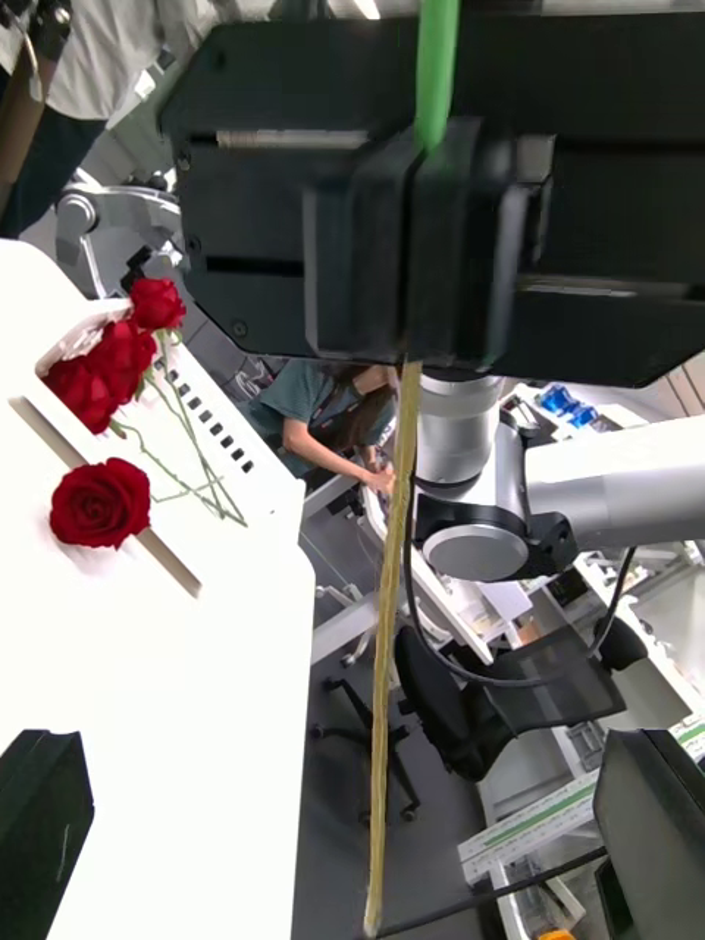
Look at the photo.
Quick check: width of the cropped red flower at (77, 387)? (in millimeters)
48 millimeters.
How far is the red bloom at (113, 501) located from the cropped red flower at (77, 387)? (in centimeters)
17.2 centimeters.
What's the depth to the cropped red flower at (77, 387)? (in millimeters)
630 millimeters.
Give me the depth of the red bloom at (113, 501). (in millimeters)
536 millimeters.
